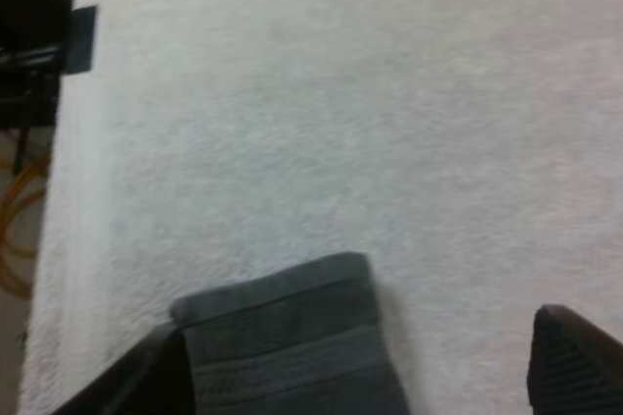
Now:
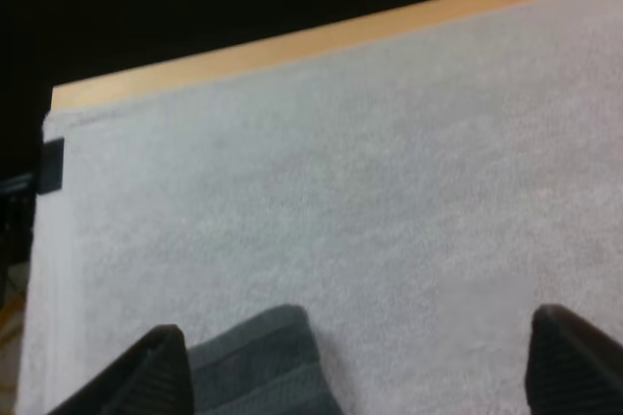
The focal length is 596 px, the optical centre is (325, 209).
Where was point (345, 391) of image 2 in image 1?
[404, 358]
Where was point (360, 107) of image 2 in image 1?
[453, 9]
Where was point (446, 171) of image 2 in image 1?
[552, 104]
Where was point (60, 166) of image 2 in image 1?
[90, 41]
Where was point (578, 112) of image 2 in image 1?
out of view
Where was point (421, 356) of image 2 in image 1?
[497, 329]
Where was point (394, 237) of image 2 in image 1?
[479, 181]
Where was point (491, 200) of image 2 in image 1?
[603, 149]
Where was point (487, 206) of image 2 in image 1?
[597, 155]
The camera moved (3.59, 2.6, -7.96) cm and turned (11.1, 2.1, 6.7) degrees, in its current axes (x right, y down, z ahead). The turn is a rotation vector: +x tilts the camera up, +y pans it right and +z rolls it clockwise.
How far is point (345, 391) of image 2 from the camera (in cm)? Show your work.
Same point in image 1: (404, 358)
Lens distortion: small
Without the rotation = (404, 358) rotated by (-11.1, -2.1, -6.7) degrees = (412, 477)
Parallax in y = 477 - 391 = 86 px
Pixels from centre = 477 - 209 = 268 px
Depth = (focal length * move down - pixels from centre * move ahead) / parallax = (596 * 2.6 - 268 * (-7.96)) / 86 = (1549.6 - (-2133.28)) / 86 = 3682.88 / 86 = 42.8 cm
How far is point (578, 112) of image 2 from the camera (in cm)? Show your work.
Same point in image 1: out of view, so can't triangulate
Estimated depth: about 54.9 cm
